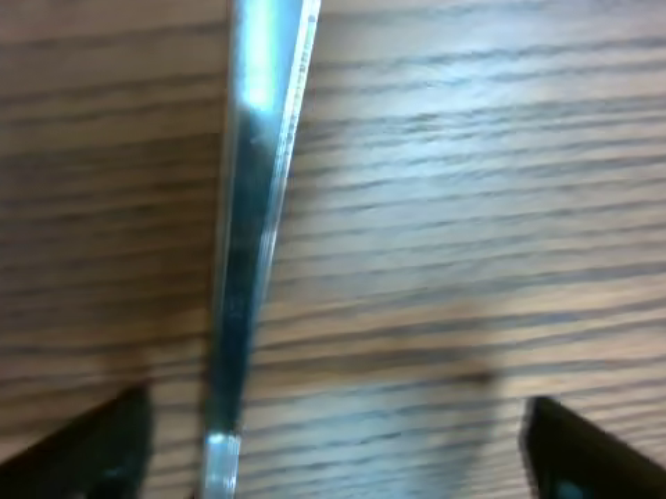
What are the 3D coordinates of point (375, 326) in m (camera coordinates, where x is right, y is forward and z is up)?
(0.009, 0.100, -0.017)

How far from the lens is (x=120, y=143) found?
87mm

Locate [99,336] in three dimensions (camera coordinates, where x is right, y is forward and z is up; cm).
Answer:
(-4.9, 9.5, -1.8)

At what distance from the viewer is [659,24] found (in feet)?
0.300

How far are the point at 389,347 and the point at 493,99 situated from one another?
5.7cm

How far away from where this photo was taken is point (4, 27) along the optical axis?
8.1cm

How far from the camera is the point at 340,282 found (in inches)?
3.83

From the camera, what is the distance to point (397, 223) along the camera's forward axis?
0.095 metres

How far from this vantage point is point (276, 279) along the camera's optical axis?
9.6 cm

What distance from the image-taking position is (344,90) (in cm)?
8.9

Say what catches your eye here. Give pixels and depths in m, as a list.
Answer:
- shiny metal utensil handle (253,208): 0.092 m

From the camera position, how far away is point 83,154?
0.087 metres

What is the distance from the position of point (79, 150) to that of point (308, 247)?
4.8 cm

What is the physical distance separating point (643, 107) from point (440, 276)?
0.186ft
